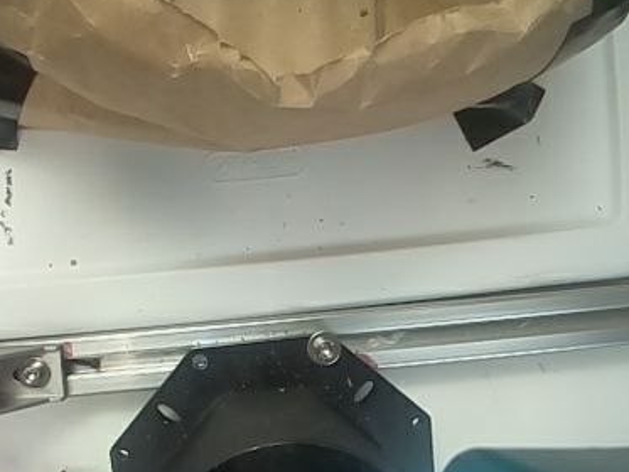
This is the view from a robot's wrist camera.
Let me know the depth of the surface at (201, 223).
That's 28.5 cm.
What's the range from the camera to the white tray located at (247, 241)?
Roughly 28.8 cm.
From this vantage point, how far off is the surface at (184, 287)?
About 27.7 cm.
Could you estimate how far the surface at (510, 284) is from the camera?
I'd say 30.9 cm.
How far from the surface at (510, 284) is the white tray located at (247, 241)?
About 13.9 cm.
